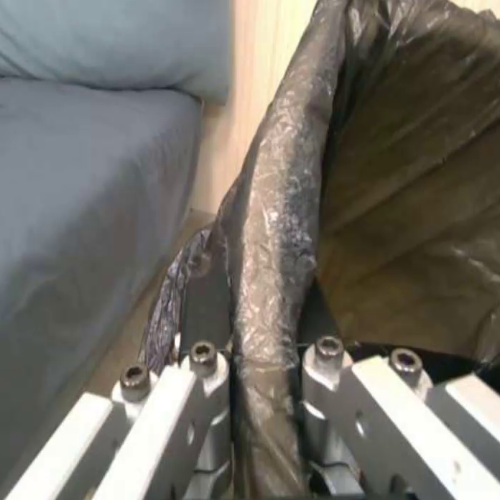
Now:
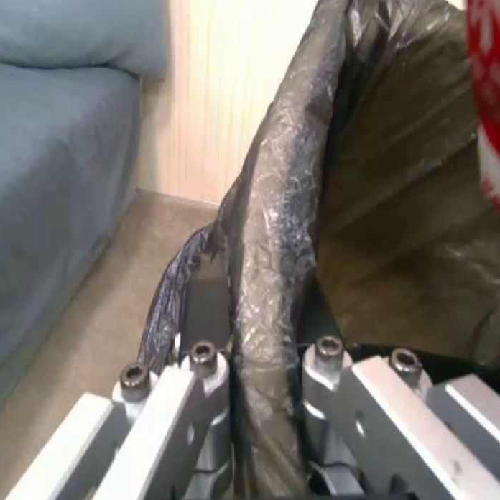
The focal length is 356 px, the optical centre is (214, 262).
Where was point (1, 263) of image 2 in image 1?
[77, 279]
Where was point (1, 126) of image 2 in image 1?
[77, 146]
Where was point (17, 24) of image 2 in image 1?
[92, 48]
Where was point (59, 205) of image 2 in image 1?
[128, 224]
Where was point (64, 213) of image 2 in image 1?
[131, 231]
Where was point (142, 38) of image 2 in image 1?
[207, 62]
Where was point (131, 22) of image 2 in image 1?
[198, 47]
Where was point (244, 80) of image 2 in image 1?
hidden
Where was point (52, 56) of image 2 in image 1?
[121, 78]
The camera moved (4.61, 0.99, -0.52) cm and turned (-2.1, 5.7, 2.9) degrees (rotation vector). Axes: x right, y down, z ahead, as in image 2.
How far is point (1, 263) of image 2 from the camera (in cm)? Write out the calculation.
Same point in image 1: (77, 279)
Lens distortion: small
Corrected for the turn = (77, 279) rotated by (2.1, -5.7, -2.9) degrees = (36, 275)
Disparity in x = 36 - 1 = 35 px
Pixels from centre = 36 - 214 = -178 px
Depth = (focal length * move right - pixels from centre * move ahead) / disparity = (356 * 4.61 - (-178) * (-0.52)) / 35 = (1641.16 - 92.56) / 35 = 1548.6 / 35 = 44.2 cm
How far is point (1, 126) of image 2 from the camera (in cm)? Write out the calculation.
Same point in image 1: (77, 146)
Lens distortion: small, but non-square pixels can throw off triangulation
Depth by eye: about 52.5 cm
